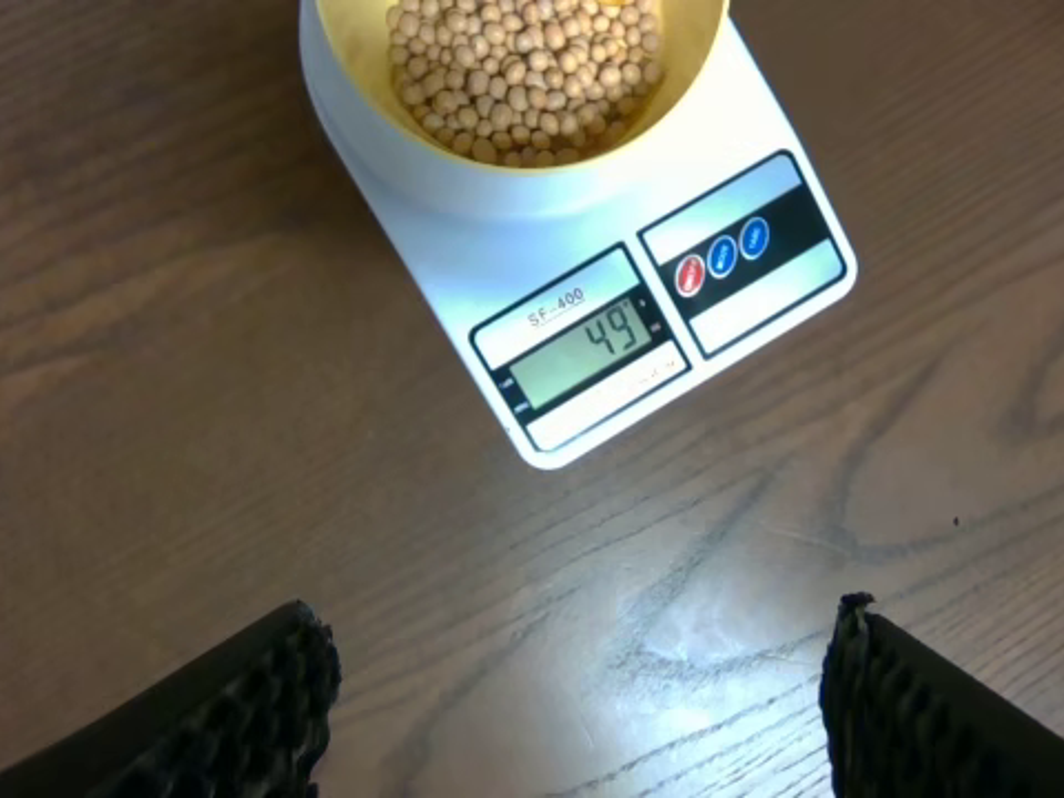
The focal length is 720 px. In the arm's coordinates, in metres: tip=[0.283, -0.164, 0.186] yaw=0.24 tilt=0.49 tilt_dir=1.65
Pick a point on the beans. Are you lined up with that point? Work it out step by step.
Beans: at (526, 80)
Spot straight below the gripper: (542, 496)
Gap right in the picture ≈ -0.008 m
Gap up in the picture ≈ 0.140 m
Picture right, in the arm's axes = (cos(yaw), sin(yaw)) = (cos(0.24), sin(0.24)) = (0.971, 0.238)
Picture up, in the arm's axes = (-sin(yaw), cos(yaw)) = (-0.238, 0.971)
Move = gap right × picture right + gap up × picture up = -0.008 × (0.971, 0.238) + 0.140 × (-0.238, 0.971) = (-0.041, 0.134) m
Target = tip + move = (0.283, -0.164) + (-0.041, 0.134) = (0.242, -0.030) m
Distance to move = √((-0.041)² + 0.134²) = 0.140 m
Lined up (within 0.02 m)? 0.140 ≥ 0.02, so no
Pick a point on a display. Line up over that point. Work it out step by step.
Display: at (592, 344)
Spot straight below the gripper: (542, 496)
Gap right in the picture ≈ 0.018 m
Gap up in the picture ≈ 0.058 m
Picture right, in the arm's axes = (cos(yaw), sin(yaw)) = (cos(0.24), sin(0.24)) = (0.971, 0.238)
Picture up, in the arm's axes = (-sin(yaw), cos(yaw)) = (-0.238, 0.971)
Move = gap right × picture right + gap up × picture up = 0.018 × (0.971, 0.238) + 0.058 × (-0.238, 0.971) = (0.004, 0.061) m
Target = tip + move = (0.283, -0.164) + (0.004, 0.061) = (0.287, -0.103) m
Distance to move = √(0.004² + 0.061²) = 0.061 m
Lined up before moving (within 0.02 m)? 0.061 ≥ 0.02, so no
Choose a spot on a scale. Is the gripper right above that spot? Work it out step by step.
Scale: at (615, 233)
Spot straight below the gripper: (542, 496)
Gap right in the picture ≈ 0.025 m
Gap up in the picture ≈ 0.100 m
Picture right, in the arm's axes = (cos(yaw), sin(yaw)) = (cos(0.24), sin(0.24)) = (0.971, 0.238)
Picture up, in the arm's axes = (-sin(yaw), cos(yaw)) = (-0.238, 0.971)
Move = gap right × picture right + gap up × picture up = 0.025 × (0.971, 0.238) + 0.100 × (-0.238, 0.971) = (0.000, 0.103) m
Target = tip + move = (0.283, -0.164) + (0.000, 0.103) = (0.283, -0.061) m
Distance to move = √(0.000² + 0.103²) = 0.103 m
Lined up (within 0.02 m)? 0.103 ≥ 0.02, so no
